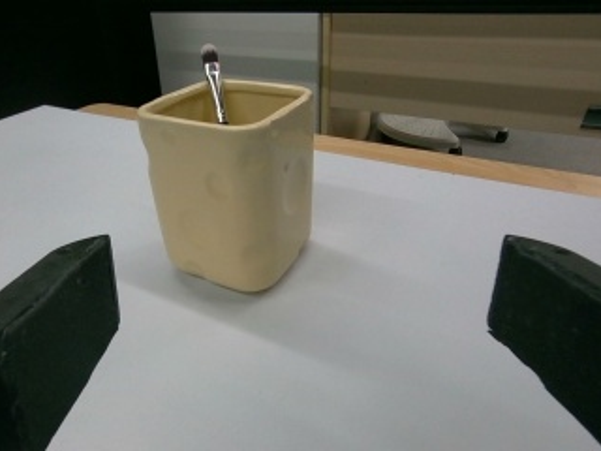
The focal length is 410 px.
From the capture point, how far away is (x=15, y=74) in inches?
47.93

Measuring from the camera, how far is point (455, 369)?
20.7 cm

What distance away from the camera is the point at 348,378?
0.20 metres

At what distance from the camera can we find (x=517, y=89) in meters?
1.26

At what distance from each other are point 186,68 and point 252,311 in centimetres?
165.6

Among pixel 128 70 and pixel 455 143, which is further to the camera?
pixel 455 143

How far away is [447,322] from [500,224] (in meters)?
0.12

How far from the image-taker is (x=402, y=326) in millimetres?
231

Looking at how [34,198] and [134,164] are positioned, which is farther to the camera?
[134,164]

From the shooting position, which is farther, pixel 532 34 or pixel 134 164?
pixel 532 34

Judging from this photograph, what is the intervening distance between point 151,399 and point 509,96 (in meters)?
1.38

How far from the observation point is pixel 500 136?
204.8 centimetres

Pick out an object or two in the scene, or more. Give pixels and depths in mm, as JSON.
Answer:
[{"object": "cup", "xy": [230, 181], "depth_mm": 200}]

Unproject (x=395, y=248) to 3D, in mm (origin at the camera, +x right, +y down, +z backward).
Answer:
(65, 16, -292)

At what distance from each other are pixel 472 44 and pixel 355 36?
0.36 m

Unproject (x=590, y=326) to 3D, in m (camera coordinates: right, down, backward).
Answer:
(0.046, 0.016, -0.068)

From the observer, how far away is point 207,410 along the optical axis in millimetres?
184

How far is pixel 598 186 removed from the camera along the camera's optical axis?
40.8cm
